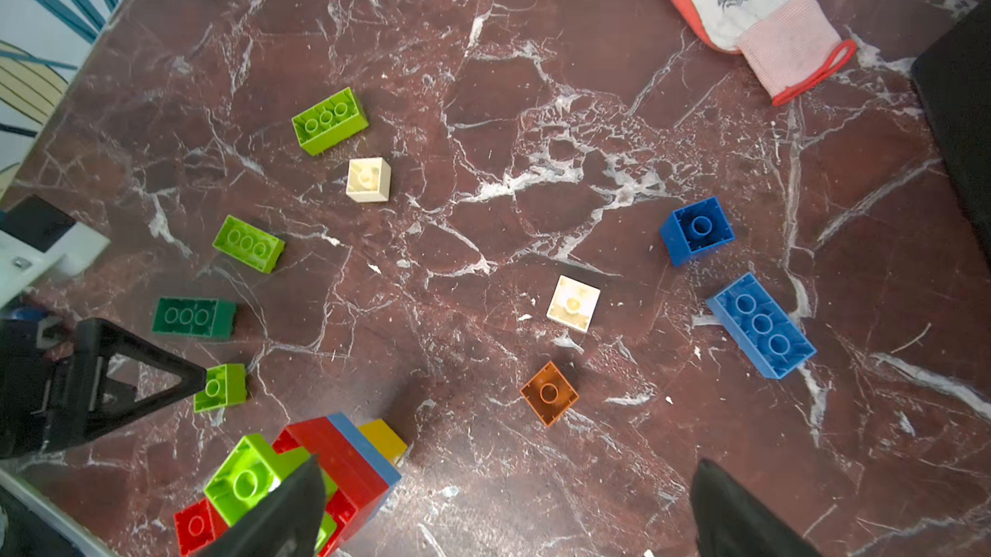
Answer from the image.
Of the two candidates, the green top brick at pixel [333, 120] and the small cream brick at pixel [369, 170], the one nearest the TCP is the small cream brick.
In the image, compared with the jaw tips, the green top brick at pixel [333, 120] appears higher.
